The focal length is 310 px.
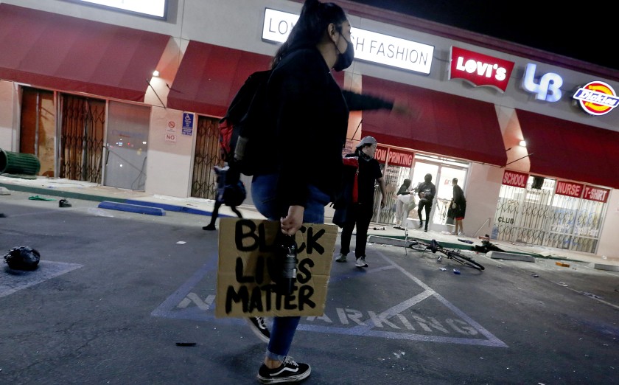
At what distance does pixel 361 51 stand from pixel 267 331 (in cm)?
1020

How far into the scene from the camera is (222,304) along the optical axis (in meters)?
1.59

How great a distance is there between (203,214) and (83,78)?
502 centimetres

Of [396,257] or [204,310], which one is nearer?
[204,310]

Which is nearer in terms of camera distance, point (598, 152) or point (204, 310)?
point (204, 310)

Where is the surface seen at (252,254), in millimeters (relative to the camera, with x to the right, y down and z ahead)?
(-302, 325, 1622)

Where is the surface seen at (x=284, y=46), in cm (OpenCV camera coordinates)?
(-15, -86, 180)

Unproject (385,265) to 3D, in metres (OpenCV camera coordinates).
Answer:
(1.40, 1.33, 5.62)

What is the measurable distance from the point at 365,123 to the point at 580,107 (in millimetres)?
8968

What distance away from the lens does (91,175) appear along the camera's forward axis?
409 inches

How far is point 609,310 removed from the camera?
4.84 metres

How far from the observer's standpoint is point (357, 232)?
205 inches

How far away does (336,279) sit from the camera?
14.1ft

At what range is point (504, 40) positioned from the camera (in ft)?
36.4

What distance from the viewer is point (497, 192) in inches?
445

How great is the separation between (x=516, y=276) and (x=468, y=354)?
4.70 metres

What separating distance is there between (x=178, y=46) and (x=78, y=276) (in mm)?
8861

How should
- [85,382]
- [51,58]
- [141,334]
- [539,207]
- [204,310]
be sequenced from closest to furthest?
[85,382]
[141,334]
[204,310]
[51,58]
[539,207]

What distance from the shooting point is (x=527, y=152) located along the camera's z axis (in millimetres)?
10492

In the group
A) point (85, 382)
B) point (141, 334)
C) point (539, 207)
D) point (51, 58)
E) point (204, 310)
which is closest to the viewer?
point (85, 382)

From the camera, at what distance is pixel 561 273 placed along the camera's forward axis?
7590 mm

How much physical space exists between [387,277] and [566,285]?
433 cm

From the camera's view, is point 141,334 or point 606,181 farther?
point 606,181
